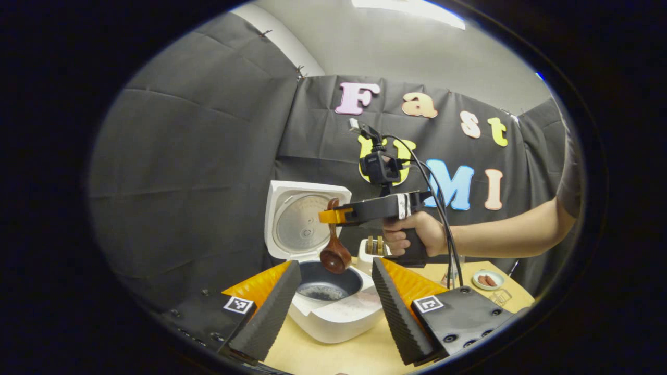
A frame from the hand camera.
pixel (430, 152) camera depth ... 0.900 meters
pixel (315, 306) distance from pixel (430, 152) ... 1.064 meters
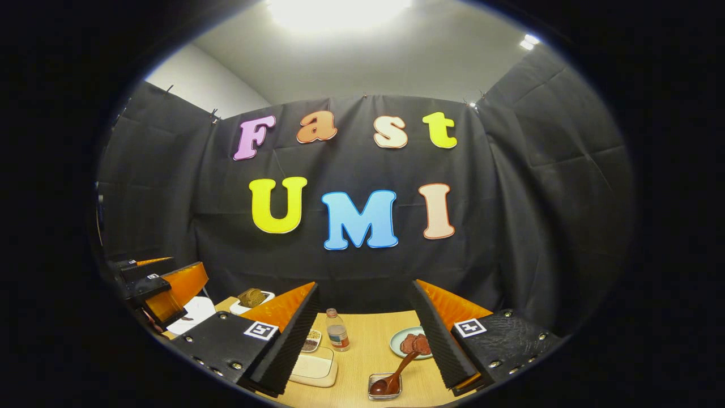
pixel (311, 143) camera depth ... 0.895 meters
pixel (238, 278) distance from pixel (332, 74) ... 2.633 meters
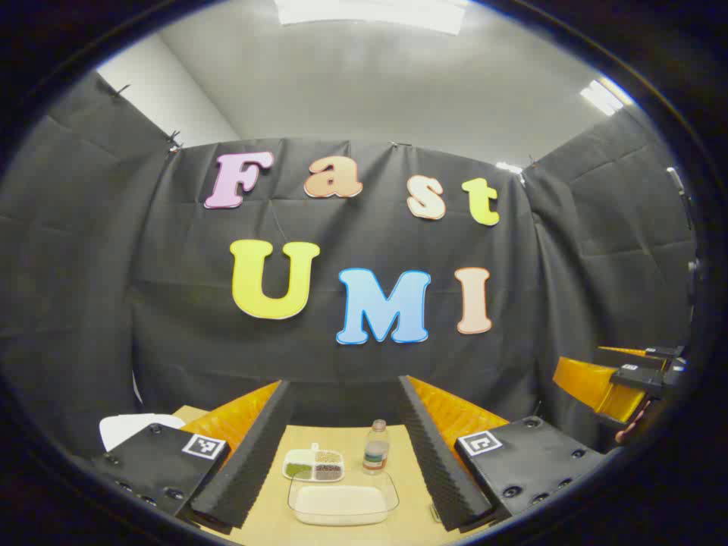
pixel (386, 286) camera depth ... 0.989 meters
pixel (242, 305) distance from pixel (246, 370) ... 0.311 meters
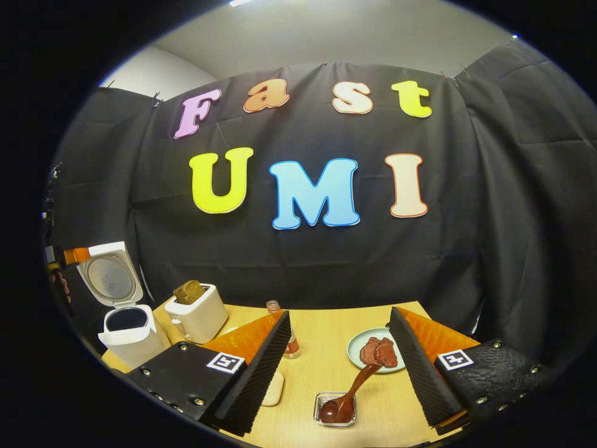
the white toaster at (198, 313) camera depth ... 0.499 meters
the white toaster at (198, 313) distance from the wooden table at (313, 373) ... 0.378 meters
